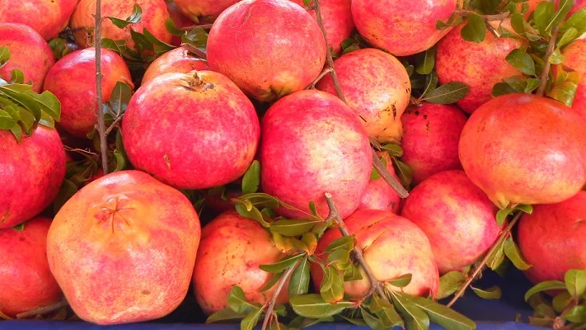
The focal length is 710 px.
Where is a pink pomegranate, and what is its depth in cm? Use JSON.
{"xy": [313, 154], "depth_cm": 47.6}
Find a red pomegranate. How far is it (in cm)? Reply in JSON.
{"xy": [190, 130], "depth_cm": 45.5}
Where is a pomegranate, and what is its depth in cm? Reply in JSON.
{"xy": [124, 249], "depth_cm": 42.4}
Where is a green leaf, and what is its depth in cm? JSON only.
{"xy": [444, 315], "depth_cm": 45.3}
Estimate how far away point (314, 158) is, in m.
0.476
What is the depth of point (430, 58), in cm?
59.1
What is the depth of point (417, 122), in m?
0.594
